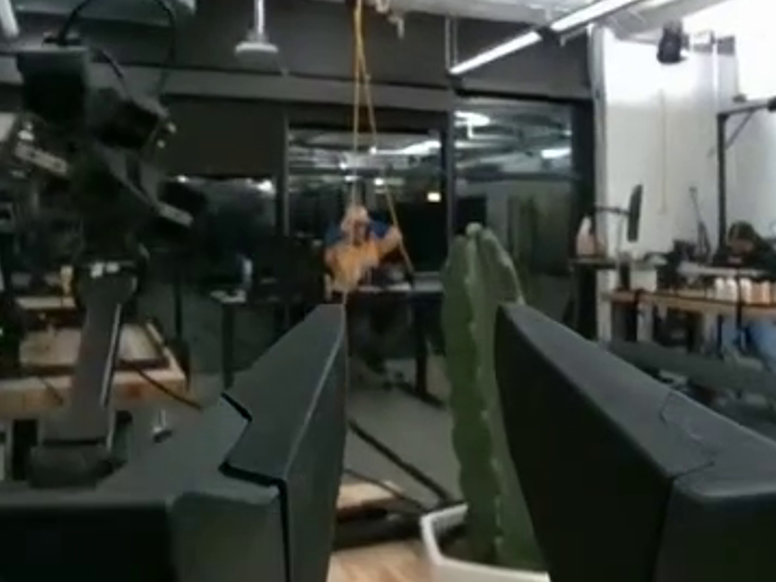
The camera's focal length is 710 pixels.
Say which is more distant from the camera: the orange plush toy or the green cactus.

the orange plush toy

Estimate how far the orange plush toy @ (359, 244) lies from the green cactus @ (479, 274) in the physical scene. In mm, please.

around 4231 millimeters

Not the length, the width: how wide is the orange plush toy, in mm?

around 376 millimeters

